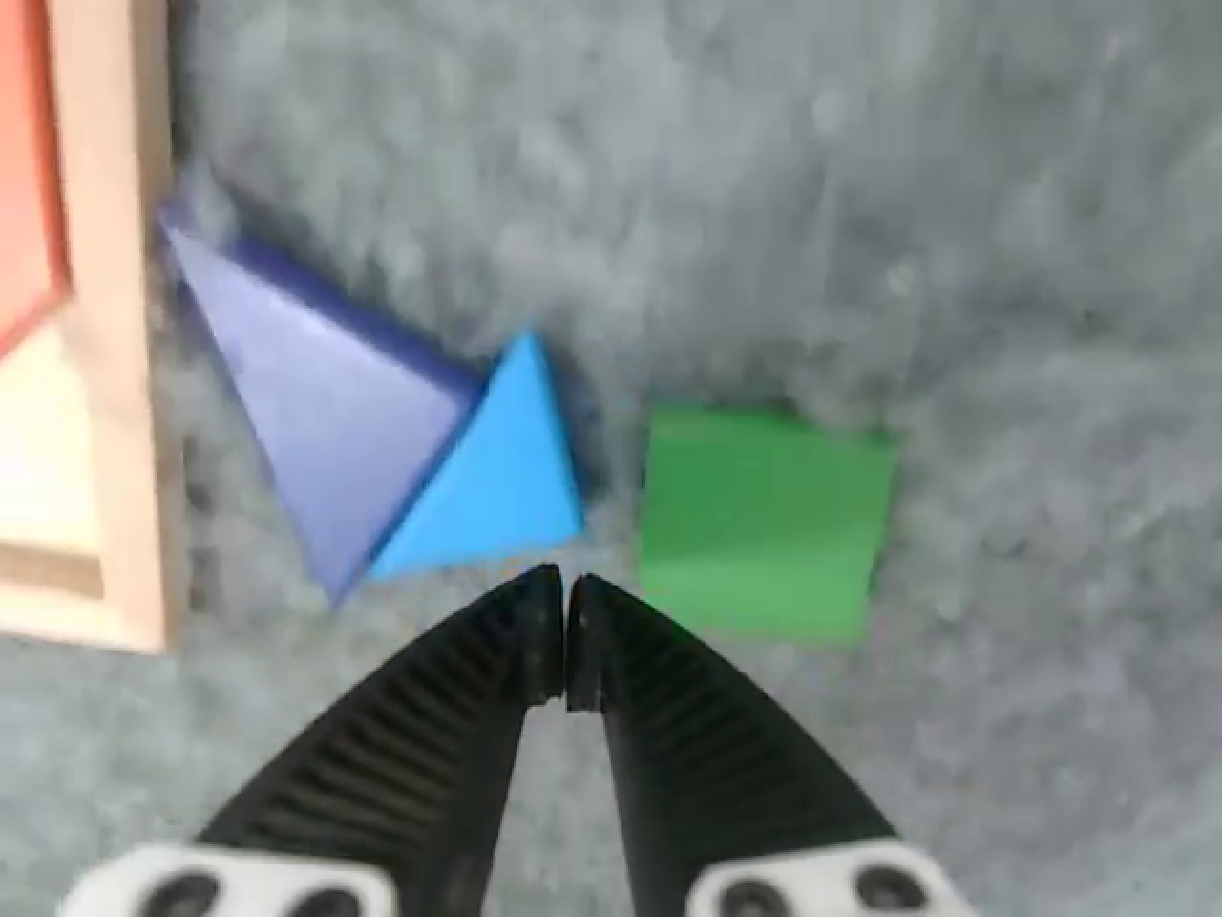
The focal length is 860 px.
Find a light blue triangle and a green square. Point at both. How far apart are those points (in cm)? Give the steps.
Light blue triangle: pixel (503, 497), depth ≈ 13.3 cm
Green square: pixel (766, 507), depth ≈ 13.3 cm
Gap across the image ≈ 4.0 cm
Depth gap = 13.3 - 13.3 = 0.0 cm
Total distance = sqrt(gap across the image^2 + depth gap^2) = sqrt(4.0^2 + 0.0^2) = 4.0 cm
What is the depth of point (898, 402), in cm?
13.2
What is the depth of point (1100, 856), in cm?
17.4
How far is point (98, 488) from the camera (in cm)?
13.6
